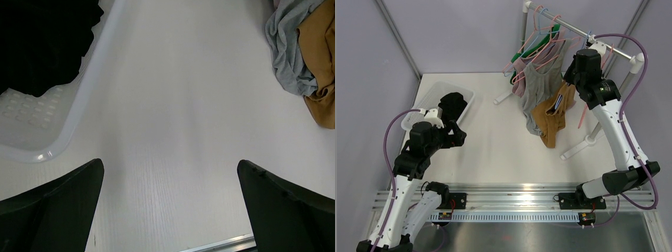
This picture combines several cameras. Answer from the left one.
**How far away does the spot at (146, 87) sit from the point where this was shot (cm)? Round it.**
About 38 centimeters

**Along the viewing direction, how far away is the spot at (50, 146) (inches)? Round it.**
About 9 inches

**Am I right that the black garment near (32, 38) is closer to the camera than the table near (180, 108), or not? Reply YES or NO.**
YES

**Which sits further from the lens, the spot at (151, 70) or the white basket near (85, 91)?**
The spot at (151, 70)

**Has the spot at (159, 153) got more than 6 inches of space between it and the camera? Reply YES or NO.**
YES

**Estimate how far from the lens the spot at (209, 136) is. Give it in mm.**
About 397 millimeters

